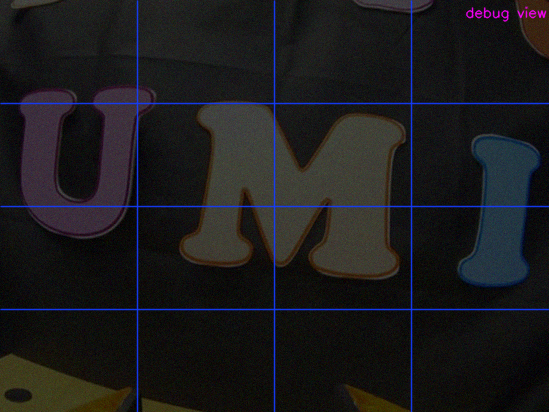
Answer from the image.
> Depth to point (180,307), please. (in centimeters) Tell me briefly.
Around 67.9 centimeters.
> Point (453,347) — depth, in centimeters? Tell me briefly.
Point (453,347) sits about 65.8 centimeters away.
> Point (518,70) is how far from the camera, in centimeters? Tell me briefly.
69.2 centimeters, roughly.
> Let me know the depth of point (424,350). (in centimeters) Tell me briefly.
Close to 66.3 centimeters.
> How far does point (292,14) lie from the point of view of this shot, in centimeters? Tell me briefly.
Close to 72.7 centimeters.
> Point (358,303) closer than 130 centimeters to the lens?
Yes
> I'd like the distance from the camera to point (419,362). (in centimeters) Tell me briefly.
Roughly 66.3 centimeters.
